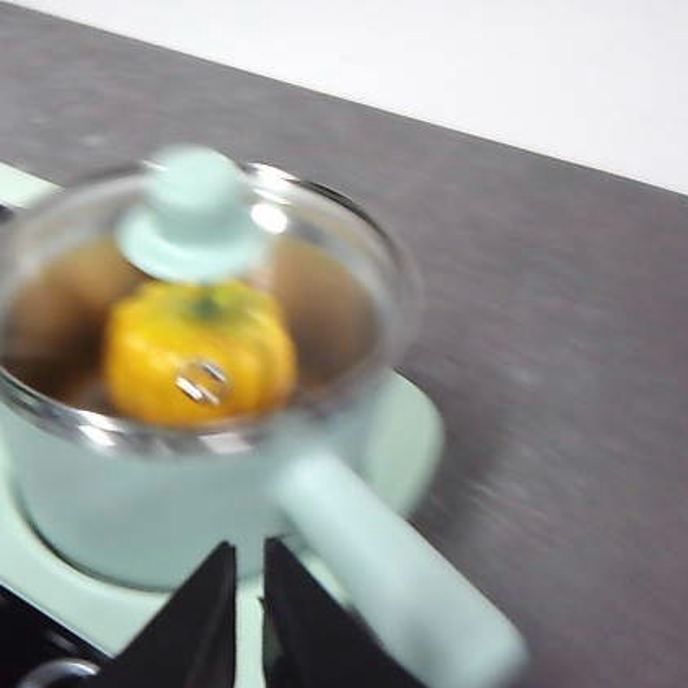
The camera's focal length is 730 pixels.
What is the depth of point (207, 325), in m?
0.305
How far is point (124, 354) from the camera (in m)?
0.304
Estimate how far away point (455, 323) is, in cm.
48.2
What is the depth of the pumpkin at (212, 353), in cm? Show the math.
Physical size ~ 8.1 cm
Edges: (105, 353), (294, 353)
Apparent size = 294 - 105 = 189 px
Depth = focal length * physical size / apparent size = 730 * 8.1 / 189 = 31.3 cm
